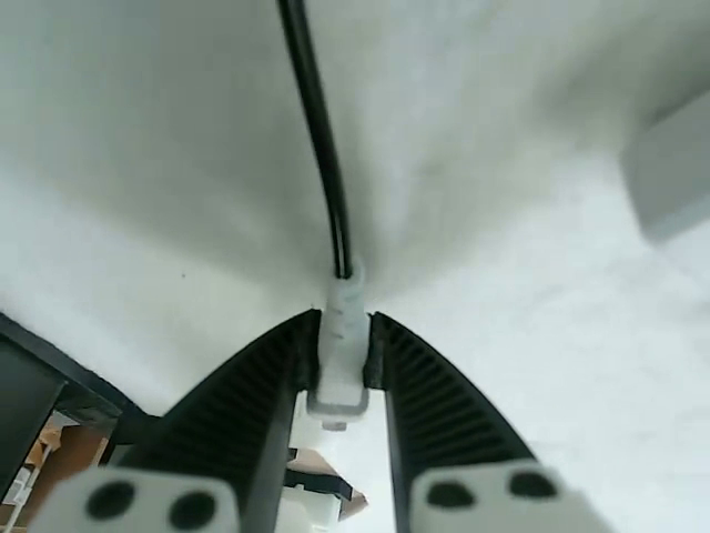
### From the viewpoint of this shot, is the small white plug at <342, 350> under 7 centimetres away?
nope

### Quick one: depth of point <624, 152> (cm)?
It's about 9.0 centimetres away.

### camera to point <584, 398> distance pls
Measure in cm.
Its depth is about 15.1 centimetres.

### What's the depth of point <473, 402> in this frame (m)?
Depth: 0.097 metres.

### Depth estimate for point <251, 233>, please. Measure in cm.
About 12.0 centimetres from the camera.

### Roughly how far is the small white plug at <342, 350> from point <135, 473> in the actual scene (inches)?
Roughly 2.2 inches.

